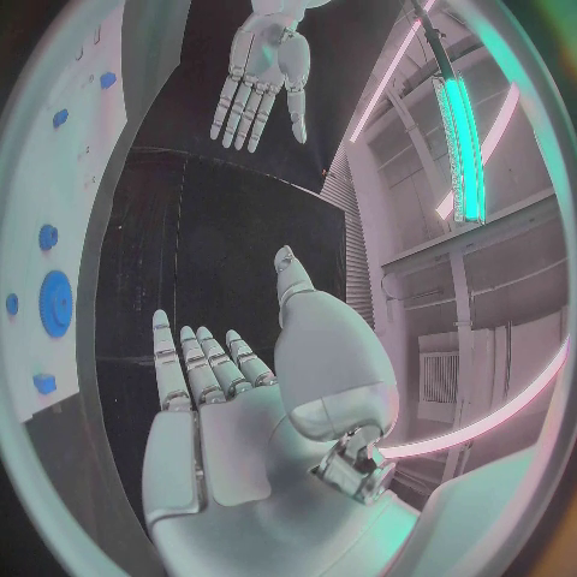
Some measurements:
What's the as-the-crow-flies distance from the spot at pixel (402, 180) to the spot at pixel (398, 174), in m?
0.097 meters
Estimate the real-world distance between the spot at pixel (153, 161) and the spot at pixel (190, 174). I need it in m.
0.223 meters
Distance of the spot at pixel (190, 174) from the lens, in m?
0.692 meters
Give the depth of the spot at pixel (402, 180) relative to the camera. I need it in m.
1.968 meters
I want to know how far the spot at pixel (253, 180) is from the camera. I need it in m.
0.872 meters
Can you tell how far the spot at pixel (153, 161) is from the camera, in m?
0.581 meters
